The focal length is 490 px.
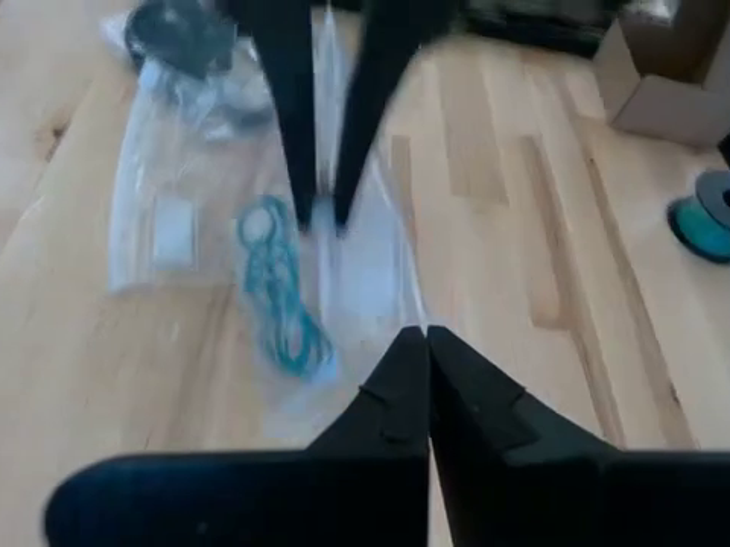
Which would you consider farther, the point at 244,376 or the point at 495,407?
the point at 244,376

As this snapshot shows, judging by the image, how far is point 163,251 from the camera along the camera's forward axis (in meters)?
0.29

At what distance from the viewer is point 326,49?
16.58 inches

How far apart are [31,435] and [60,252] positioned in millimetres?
101

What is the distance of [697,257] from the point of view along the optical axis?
1.191 ft

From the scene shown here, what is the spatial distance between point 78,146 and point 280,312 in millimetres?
177

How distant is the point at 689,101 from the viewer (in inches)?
15.94

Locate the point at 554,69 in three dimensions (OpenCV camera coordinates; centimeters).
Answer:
(18.4, -19.9, 47.1)

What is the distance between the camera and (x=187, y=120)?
0.34 meters

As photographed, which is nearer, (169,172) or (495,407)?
(495,407)

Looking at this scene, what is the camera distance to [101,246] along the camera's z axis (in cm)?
28.5

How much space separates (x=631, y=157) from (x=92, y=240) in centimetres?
41.6

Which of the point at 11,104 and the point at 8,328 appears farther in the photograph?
the point at 11,104

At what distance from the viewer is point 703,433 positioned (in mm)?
282

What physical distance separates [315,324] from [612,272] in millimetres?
212

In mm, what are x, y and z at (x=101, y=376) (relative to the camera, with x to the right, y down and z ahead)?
(-129, 50, 246)

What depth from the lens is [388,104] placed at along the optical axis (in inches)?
5.95

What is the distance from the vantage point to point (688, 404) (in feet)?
0.95

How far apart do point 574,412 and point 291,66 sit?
238mm

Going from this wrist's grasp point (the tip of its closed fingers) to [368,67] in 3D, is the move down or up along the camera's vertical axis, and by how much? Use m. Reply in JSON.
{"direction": "up", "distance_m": 0.079}

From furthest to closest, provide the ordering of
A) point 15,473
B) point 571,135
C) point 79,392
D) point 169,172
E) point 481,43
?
point 481,43, point 571,135, point 169,172, point 79,392, point 15,473

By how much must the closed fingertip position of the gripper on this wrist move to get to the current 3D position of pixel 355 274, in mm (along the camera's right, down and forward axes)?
(-20, -18, 191)

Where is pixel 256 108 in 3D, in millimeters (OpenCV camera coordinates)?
(-76, -116, 349)

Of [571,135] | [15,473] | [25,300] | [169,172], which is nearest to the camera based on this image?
[15,473]

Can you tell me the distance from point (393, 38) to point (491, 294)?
0.20 m

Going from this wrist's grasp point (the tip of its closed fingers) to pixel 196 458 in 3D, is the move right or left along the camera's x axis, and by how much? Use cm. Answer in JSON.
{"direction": "left", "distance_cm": 2.7}

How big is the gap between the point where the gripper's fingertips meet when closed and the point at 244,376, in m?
0.17
